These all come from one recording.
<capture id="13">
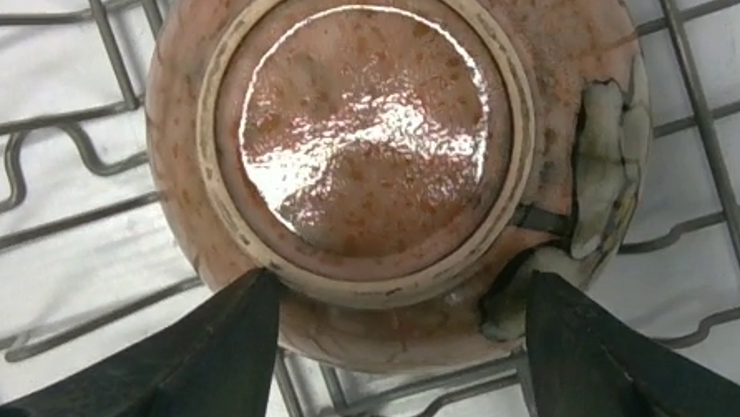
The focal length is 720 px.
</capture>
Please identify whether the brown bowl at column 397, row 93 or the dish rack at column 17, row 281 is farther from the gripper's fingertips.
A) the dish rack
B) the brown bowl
A
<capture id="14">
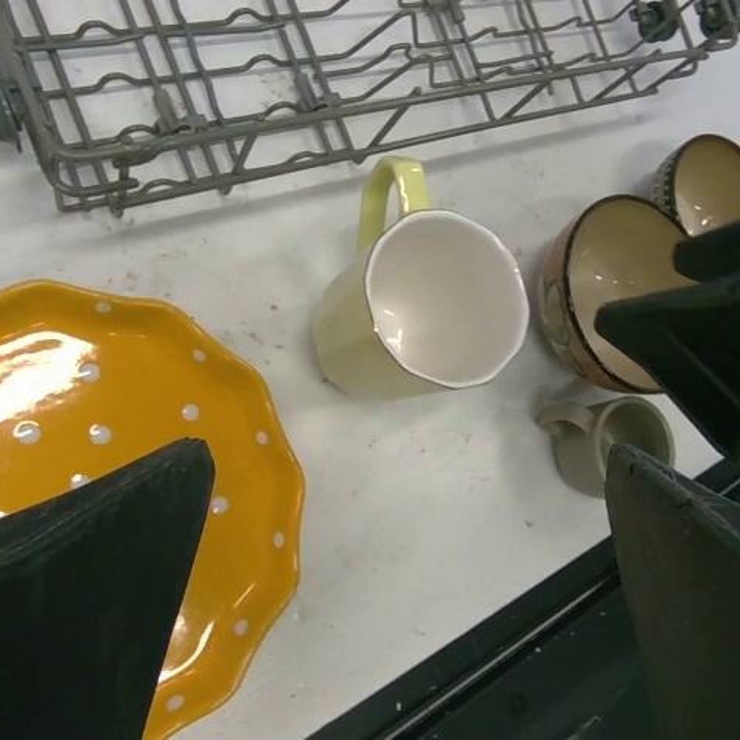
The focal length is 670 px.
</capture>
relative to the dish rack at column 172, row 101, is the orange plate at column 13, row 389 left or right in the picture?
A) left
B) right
A
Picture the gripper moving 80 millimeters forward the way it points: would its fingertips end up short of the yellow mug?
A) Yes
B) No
A
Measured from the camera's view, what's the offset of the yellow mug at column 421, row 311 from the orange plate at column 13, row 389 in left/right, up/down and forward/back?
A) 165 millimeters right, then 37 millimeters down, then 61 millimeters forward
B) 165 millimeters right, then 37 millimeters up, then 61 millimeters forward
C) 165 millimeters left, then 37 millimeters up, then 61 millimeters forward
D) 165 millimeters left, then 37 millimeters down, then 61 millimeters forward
B
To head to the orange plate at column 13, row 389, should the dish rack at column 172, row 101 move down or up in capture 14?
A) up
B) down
B
